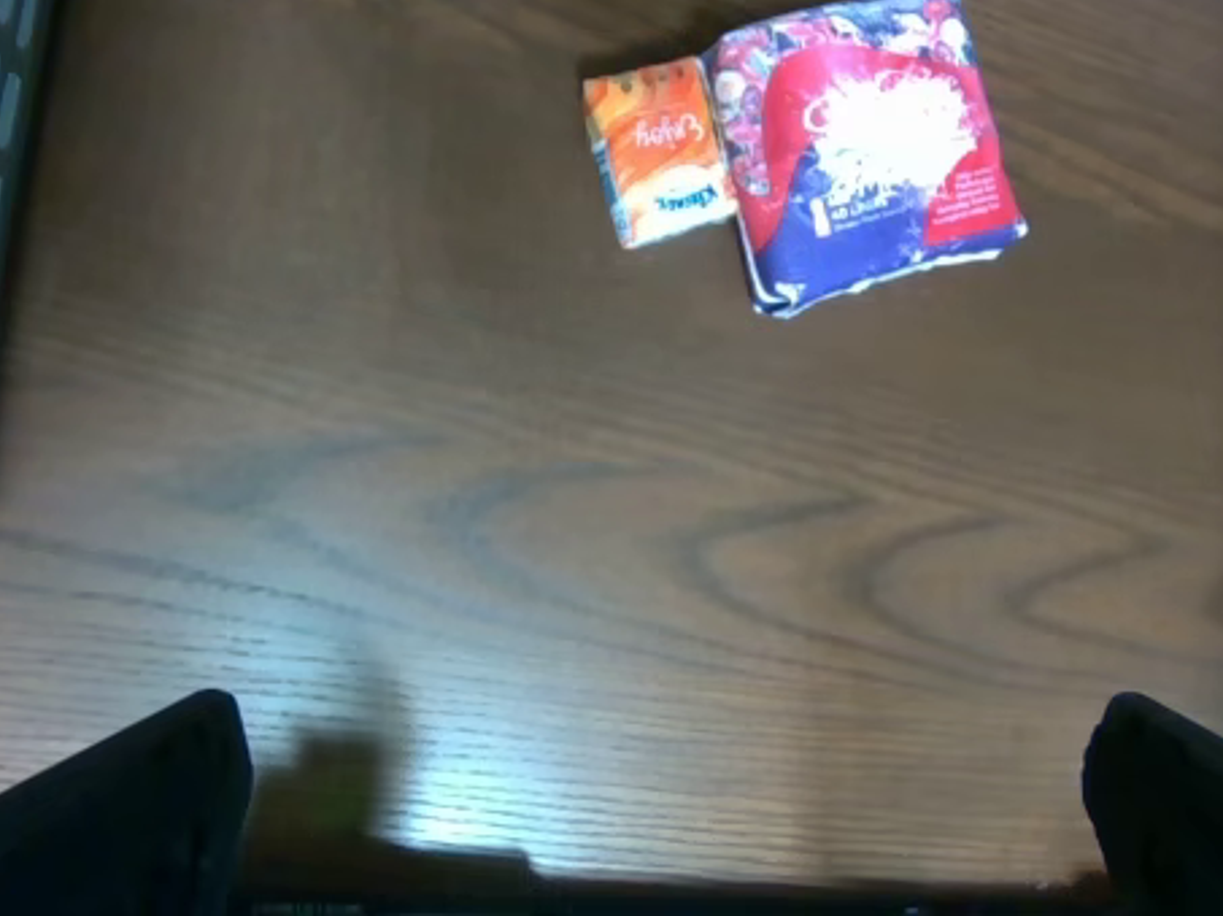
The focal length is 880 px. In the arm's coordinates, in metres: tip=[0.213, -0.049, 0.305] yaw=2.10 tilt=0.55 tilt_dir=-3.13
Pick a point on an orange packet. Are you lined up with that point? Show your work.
Orange packet: pixel (649, 109)
Spot straight below the gripper: (459, 510)
Offset right in the picture ≈ 0.078 m
Offset up in the picture ≈ 0.180 m
Picture right, in the arm's axes = (cos(yaw), sin(yaw)) = (cos(2.10), sin(2.10)) = (-0.505, 0.863)
Picture up, in the arm's axes = (-sin(yaw), cos(yaw)) = (-0.863, -0.505)
Move = offset right × picture right + offset up × picture up = 0.078 × (-0.505, 0.863) + 0.180 × (-0.863, -0.505) = (-0.195, -0.024) m
Goal = tip + move = (0.213, -0.049) + (-0.195, -0.024) = (0.018, -0.073) m
Distance to move = √((-0.195)² + (-0.024)²) = 0.196 m
Lined up (within 0.02 m)? 0.196 ≥ 0.02, so no
